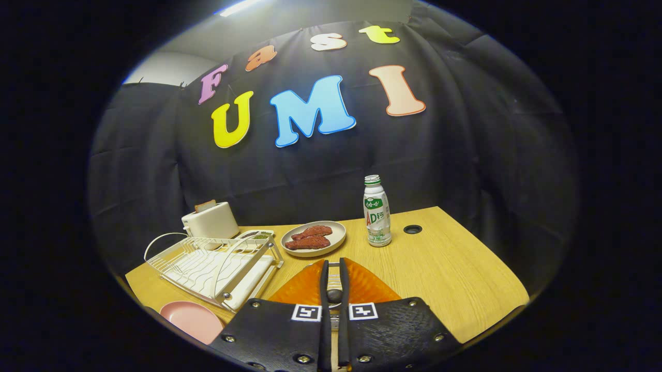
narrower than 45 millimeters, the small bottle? No.
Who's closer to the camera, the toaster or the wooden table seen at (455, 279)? wooden table
